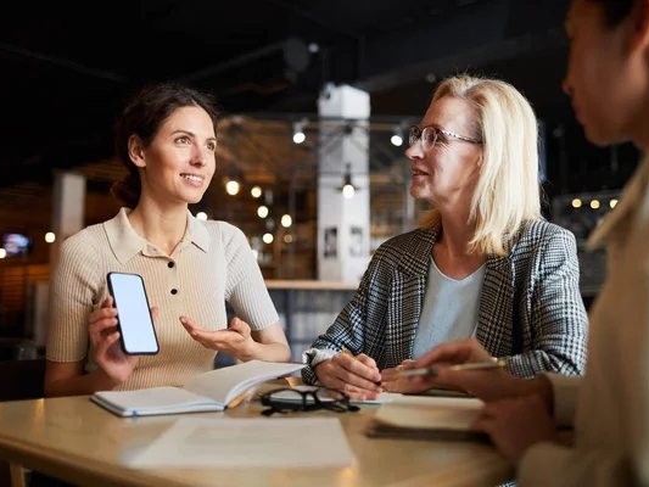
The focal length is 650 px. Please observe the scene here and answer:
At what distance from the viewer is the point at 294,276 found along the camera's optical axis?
11.8 meters

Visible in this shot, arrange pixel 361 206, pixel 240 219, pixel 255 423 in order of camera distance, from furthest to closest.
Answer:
pixel 240 219 → pixel 361 206 → pixel 255 423

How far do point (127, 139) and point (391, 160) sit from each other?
8645 millimetres

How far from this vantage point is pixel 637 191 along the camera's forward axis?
0.71m

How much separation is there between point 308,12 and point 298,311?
322cm

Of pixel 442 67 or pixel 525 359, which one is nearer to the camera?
pixel 525 359

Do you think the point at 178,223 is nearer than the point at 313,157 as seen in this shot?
Yes

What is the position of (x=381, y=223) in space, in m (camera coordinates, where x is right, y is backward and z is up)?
(1.04, -11.82, 0.36)

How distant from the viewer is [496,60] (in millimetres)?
7089

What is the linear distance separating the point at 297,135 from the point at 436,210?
21.4 feet

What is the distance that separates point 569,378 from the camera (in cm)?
106

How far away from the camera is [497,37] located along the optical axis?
645 cm

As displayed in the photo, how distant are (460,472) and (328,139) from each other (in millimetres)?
8863

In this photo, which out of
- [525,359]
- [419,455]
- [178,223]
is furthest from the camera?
[178,223]

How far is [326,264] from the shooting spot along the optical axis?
9118 mm

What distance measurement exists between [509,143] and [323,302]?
5.11m

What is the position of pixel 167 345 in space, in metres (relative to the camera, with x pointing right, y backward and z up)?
(-0.44, -1.85, -0.29)

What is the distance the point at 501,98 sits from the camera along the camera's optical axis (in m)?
1.89

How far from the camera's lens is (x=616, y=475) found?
655mm

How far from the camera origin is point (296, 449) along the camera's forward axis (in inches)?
32.8

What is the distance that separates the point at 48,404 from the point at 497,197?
1.24 meters

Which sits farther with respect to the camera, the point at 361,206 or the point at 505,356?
the point at 361,206

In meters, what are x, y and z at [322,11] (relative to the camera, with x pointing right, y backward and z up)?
(-0.03, -7.06, 2.51)
